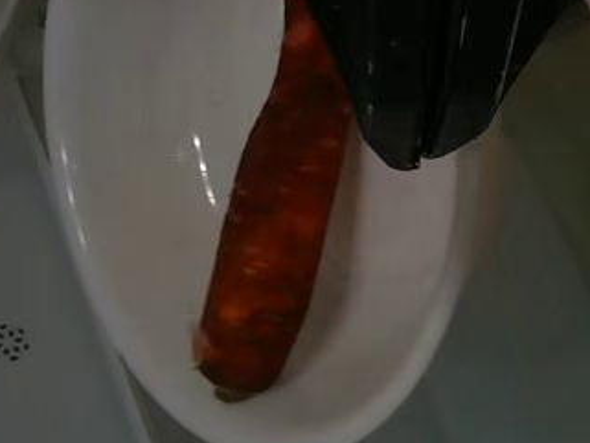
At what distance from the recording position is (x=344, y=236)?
191 mm

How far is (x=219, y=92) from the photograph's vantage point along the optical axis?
0.766 feet

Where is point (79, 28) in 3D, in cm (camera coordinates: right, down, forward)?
(-6.5, -5.9, 23.3)

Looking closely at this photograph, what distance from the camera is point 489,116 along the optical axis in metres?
0.088

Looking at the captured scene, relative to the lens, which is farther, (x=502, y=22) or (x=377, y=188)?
(x=377, y=188)

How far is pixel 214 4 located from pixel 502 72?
0.511ft

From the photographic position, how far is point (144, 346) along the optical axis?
0.231 metres

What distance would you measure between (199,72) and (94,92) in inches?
1.39

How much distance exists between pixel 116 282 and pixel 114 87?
62 mm

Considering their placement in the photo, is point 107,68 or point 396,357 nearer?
point 396,357

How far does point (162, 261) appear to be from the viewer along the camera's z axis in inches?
9.61

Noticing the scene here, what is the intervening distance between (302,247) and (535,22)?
105mm

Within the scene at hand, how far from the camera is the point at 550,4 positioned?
0.073m

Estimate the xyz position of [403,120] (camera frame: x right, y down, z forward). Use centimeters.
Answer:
(1.3, -1.2, 8.7)

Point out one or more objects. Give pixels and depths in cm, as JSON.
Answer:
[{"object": "white bowl", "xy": [135, 151], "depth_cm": 24.7}]

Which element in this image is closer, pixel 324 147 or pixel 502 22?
pixel 502 22

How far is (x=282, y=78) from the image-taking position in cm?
16.1

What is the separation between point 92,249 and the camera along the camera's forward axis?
0.244 m
